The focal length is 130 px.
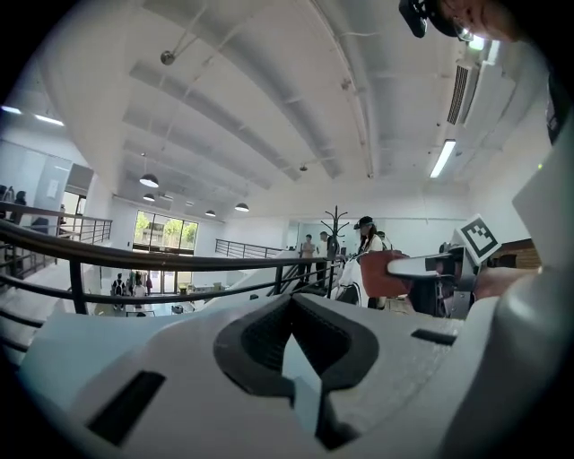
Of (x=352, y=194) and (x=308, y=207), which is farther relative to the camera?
(x=308, y=207)

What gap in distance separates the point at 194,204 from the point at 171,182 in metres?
1.385

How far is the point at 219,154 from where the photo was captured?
3637 mm

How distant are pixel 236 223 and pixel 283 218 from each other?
252.4 centimetres

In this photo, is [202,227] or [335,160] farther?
[202,227]

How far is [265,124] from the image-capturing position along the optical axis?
2599mm

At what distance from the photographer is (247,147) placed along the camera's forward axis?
3.316m

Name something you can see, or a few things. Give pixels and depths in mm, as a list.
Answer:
- cloth [384,274]: 188 mm

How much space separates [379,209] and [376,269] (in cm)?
415.5

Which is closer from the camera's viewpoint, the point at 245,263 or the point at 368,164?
the point at 245,263

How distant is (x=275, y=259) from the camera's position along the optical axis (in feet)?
4.194

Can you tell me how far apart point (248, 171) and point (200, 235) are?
3.905m

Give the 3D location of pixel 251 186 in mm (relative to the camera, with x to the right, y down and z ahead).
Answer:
(-1463, -1658, 5267)

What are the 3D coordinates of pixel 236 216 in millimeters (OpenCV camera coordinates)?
(-2414, -485, 6126)

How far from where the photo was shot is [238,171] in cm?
426.6

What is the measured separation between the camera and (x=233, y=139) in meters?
3.012

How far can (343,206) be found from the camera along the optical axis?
4025mm

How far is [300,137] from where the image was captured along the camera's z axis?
9.443 feet
